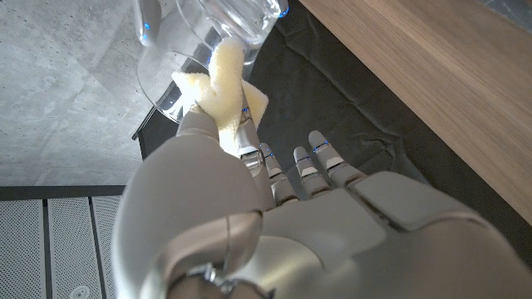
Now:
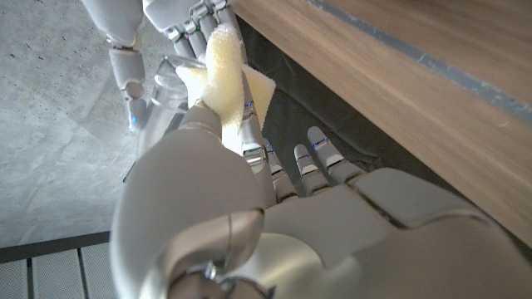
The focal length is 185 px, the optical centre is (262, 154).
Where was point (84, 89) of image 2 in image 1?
[95, 35]
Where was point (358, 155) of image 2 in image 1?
[377, 134]
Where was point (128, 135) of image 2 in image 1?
[138, 92]
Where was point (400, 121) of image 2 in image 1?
[435, 95]
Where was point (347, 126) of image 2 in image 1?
[370, 100]
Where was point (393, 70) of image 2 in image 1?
[445, 22]
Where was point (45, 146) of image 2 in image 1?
[57, 92]
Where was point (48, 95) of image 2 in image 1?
[59, 37]
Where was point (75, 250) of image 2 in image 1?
[86, 198]
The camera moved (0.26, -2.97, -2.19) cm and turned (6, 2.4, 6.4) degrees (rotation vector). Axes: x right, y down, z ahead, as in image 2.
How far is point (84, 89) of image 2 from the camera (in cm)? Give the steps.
In image 1: (95, 35)
Lens distortion: small, but non-square pixels can throw off triangulation
Depth by eye ≈ 70.7 cm
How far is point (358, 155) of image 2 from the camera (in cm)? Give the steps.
In image 1: (377, 134)
Lens distortion: small
Corrected for the turn = (377, 134) rotated by (-6, -2.4, -6.4) degrees = (364, 142)
Parallax in y = 142 - 155 = -13 px
Pixels from centre = 142 - 154 = -12 px
Depth = (focal length * move down - pixels from centre * move ahead) / parallax = (185 * (-2.97) - (-12) * (-2.19)) / (-13) = (-549.45 - 26.28) / (-13) = -575.73 / (-13) = 44.3 cm
